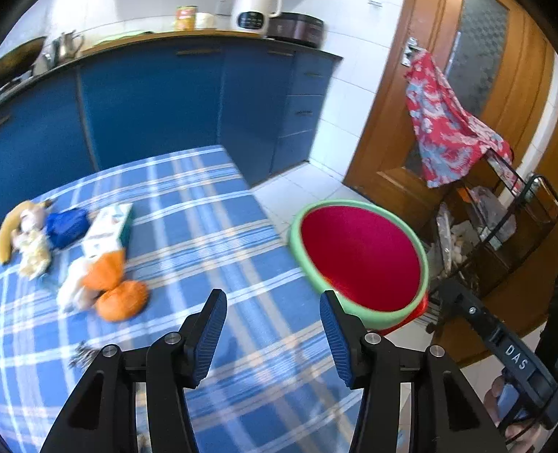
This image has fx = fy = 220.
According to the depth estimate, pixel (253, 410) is 14.5 cm from the camera.
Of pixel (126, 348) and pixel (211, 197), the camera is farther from pixel (211, 197).
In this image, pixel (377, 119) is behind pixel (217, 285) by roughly 82.5 cm.
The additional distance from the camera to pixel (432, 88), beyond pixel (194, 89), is 9.3 cm.
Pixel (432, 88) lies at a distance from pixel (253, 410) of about 118.7 cm.
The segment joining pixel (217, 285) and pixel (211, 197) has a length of 14.3 cm.
